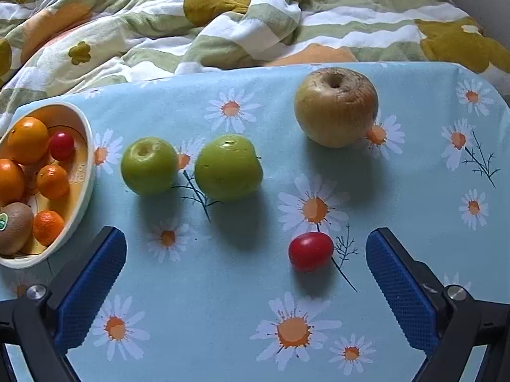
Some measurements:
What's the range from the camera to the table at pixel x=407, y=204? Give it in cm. roughly 22.2 centimetres
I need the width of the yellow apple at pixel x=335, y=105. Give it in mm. roughly 69 millimetres
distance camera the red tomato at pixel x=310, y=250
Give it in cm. roughly 19.7 centimetres
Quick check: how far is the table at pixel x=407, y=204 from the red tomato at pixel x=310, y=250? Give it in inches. roughly 4.0 inches
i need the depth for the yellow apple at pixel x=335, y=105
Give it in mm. roughly 208 millimetres
